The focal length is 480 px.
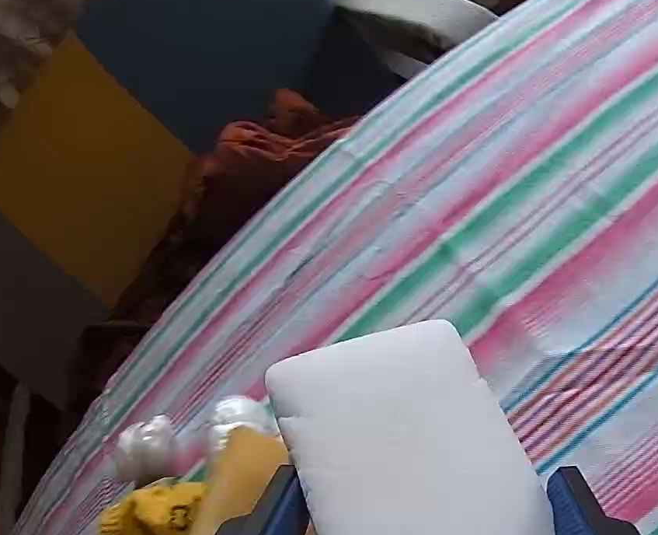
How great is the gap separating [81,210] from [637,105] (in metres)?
0.970

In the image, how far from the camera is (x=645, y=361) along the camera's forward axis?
15.2cm

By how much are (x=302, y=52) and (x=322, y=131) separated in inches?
11.98

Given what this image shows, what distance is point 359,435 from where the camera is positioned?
0.372 feet

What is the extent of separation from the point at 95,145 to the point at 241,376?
75.2 cm

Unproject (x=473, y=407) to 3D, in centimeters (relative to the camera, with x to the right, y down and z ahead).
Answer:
(3.7, 3.7, 11.7)

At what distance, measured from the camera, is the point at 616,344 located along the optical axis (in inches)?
6.50

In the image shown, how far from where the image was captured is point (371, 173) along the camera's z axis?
0.352 m

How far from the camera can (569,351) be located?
6.99 inches

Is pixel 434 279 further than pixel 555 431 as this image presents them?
Yes

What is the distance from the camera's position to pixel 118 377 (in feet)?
1.558

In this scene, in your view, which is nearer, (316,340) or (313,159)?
(316,340)

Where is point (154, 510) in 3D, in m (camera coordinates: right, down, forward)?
(-0.101, 0.124, 0.223)

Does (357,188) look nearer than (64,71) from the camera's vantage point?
Yes

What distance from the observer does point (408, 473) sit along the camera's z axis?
0.106 metres

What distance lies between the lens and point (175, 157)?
2.912 ft

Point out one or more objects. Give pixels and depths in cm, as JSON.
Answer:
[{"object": "white foam block", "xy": [407, 449], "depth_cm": 11.0}]

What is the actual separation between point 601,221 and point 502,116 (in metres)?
0.122
